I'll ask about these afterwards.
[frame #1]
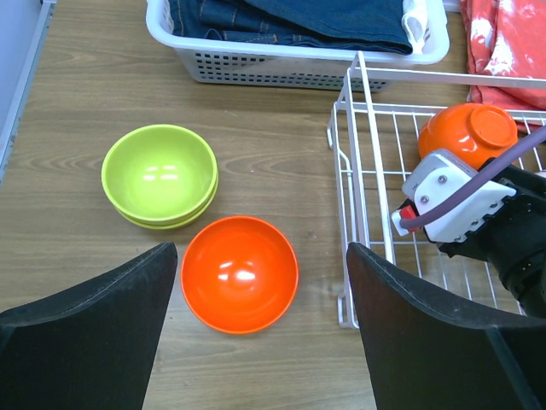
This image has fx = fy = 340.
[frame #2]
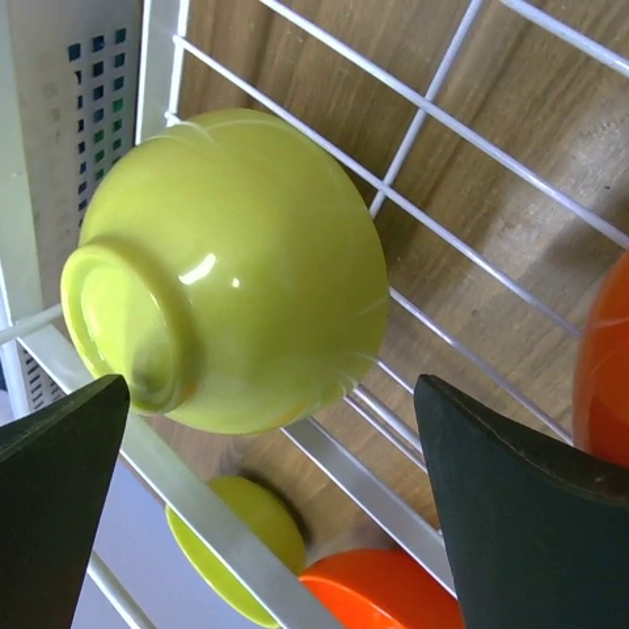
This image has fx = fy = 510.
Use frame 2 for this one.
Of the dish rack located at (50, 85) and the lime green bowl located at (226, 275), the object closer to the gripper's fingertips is the lime green bowl.
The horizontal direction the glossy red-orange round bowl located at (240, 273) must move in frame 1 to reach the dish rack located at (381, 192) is right.
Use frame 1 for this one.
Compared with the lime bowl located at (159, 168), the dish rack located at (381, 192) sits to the right in the photo.
